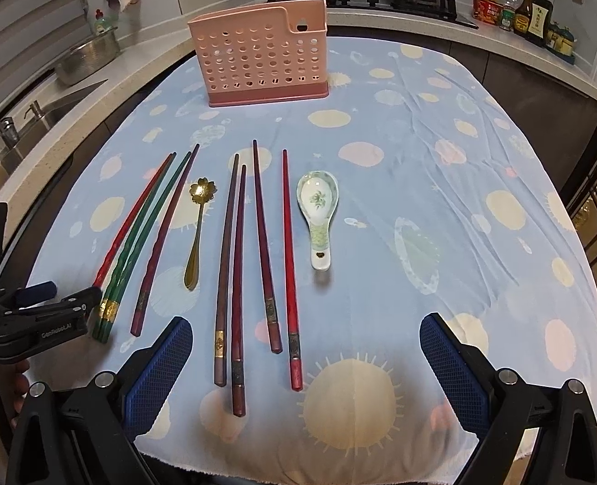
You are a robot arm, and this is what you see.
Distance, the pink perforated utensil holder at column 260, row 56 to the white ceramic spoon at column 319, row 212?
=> 24.7 centimetres
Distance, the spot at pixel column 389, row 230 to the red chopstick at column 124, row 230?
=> 26.5 centimetres
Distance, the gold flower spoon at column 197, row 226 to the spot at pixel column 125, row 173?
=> 17.0 centimetres
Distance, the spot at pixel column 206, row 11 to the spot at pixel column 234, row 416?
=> 113.8 centimetres
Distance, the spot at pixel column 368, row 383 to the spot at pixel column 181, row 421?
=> 13.3 centimetres
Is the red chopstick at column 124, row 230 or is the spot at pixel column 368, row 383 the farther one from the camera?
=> The red chopstick at column 124, row 230
